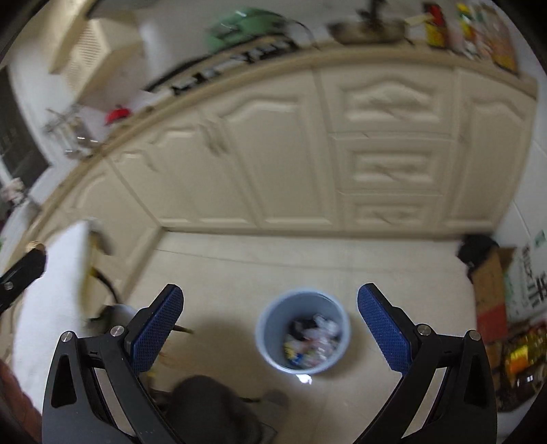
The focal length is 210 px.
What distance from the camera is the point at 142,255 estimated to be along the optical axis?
1219 mm

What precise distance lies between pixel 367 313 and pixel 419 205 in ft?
2.502

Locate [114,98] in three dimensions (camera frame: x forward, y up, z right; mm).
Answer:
(1171, 1059, -1296)

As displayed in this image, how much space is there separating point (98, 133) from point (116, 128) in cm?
20.0

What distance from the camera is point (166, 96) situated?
1133mm

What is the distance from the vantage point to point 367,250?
2.827 feet

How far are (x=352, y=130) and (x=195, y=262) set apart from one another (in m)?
1.008

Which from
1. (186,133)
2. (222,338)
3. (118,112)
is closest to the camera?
(186,133)

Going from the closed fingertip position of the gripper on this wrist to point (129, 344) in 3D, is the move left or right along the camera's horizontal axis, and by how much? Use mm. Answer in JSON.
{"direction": "left", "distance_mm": 54}

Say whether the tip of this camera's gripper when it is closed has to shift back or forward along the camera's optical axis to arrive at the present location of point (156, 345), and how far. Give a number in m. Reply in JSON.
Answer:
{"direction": "back", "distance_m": 0.055}

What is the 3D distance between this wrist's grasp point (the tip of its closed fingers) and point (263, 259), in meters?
0.896

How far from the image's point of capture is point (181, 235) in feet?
4.355

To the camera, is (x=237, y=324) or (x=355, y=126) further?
(x=237, y=324)

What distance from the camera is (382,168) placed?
59.6cm

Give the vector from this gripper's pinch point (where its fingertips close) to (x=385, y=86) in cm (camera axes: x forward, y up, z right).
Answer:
(26.8, 39.5, 30.3)

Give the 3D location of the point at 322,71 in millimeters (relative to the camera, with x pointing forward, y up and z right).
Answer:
(426, 393, 139)

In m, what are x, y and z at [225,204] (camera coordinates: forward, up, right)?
(0.968, 0.096, -0.201)

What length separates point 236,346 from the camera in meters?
0.752

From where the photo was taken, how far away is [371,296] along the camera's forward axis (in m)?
0.093

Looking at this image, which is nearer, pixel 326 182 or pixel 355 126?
pixel 355 126

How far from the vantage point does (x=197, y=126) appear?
661 millimetres

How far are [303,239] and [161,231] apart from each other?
3.247 ft

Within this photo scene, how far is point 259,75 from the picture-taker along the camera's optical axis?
478 millimetres

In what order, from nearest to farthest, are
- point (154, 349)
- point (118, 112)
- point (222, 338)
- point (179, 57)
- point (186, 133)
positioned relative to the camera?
point (154, 349), point (186, 133), point (222, 338), point (179, 57), point (118, 112)

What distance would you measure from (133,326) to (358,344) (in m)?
0.770

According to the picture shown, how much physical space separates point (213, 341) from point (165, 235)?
885mm

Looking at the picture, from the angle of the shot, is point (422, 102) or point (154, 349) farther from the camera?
point (422, 102)
